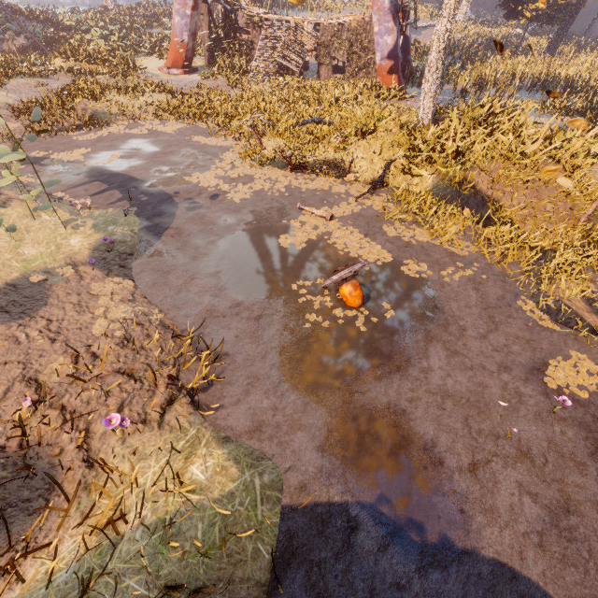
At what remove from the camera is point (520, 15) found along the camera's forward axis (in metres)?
27.9

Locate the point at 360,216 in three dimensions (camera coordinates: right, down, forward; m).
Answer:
(1.78, -2.41, 8.70)

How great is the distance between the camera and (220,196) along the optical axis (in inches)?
358

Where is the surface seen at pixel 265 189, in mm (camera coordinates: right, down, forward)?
(-1066, -3528, 9609)

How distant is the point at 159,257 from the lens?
681 centimetres

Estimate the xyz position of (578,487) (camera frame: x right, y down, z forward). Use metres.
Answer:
(3.64, 2.45, 3.88)

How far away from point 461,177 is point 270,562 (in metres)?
10.2

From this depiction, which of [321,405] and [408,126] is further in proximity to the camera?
[408,126]

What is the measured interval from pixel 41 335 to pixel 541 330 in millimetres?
8993

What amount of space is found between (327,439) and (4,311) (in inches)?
228

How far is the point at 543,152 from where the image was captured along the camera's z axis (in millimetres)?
8688

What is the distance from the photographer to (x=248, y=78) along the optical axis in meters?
19.8

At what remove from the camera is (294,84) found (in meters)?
18.9

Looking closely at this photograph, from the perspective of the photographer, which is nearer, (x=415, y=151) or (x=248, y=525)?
(x=248, y=525)

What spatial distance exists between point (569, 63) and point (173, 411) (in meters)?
45.3

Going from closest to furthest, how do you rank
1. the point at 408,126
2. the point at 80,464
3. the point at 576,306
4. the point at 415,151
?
1. the point at 80,464
2. the point at 576,306
3. the point at 415,151
4. the point at 408,126

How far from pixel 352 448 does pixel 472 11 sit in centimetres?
11583

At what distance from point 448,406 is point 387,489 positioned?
1.63 meters

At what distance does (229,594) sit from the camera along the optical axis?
2.86 m

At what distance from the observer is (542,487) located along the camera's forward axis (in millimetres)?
3861

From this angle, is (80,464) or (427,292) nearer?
(80,464)

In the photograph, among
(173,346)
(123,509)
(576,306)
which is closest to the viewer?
(123,509)

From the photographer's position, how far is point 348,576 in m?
3.15
